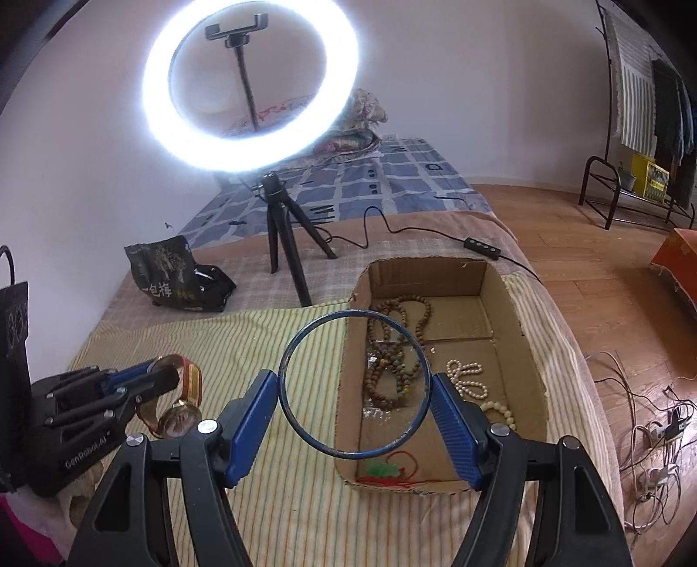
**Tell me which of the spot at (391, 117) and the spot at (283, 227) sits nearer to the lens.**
The spot at (283, 227).

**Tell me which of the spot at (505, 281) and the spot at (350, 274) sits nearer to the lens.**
The spot at (505, 281).

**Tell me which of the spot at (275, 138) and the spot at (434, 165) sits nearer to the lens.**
The spot at (275, 138).

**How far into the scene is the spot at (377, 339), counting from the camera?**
Maybe 0.315 m.

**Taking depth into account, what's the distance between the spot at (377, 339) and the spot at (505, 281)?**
0.219 m or so.

